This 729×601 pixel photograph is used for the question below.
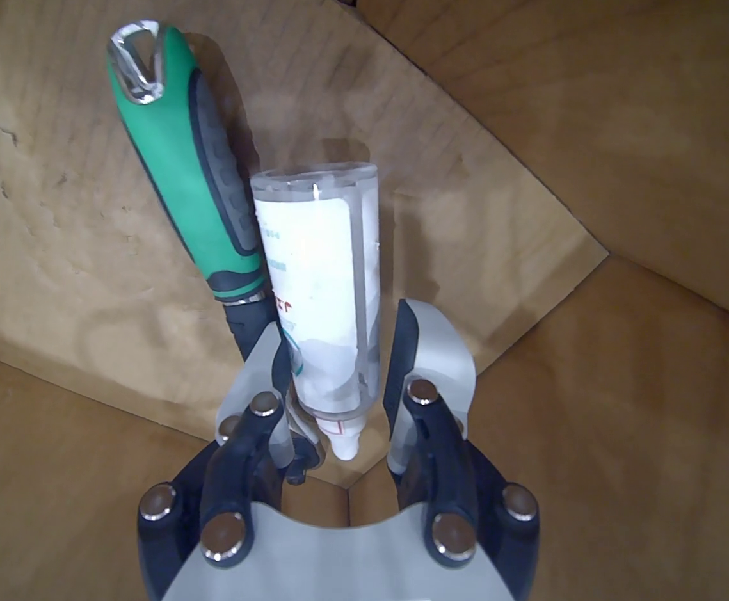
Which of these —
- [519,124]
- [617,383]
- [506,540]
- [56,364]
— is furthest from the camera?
[56,364]

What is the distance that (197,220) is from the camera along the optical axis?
0.098 m

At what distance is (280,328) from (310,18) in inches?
4.08

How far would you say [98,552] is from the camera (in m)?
0.117

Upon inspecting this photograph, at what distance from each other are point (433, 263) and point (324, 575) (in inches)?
4.45

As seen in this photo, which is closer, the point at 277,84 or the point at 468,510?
the point at 468,510

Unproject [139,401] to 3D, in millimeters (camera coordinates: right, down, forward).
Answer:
(-125, 58, 163)

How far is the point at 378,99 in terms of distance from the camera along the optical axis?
0.104 metres

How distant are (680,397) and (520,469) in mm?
64

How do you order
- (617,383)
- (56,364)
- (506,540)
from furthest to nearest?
(56,364), (617,383), (506,540)

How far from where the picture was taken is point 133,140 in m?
0.086

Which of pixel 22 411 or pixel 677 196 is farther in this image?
pixel 22 411

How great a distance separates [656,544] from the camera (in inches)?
3.25

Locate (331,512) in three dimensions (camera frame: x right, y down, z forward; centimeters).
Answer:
(-2.3, 14.4, 20.0)

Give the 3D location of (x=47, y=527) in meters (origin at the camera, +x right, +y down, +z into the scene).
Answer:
(-0.134, 0.095, 0.111)

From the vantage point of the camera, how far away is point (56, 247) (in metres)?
0.119

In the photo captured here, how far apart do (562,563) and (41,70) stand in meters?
0.243

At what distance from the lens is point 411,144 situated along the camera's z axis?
0.368 ft

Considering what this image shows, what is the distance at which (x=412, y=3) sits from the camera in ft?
0.224

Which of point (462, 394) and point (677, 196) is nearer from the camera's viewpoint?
point (677, 196)

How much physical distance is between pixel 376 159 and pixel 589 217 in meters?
0.086

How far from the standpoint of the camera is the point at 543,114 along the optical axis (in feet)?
0.250

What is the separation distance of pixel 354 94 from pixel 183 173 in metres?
0.061
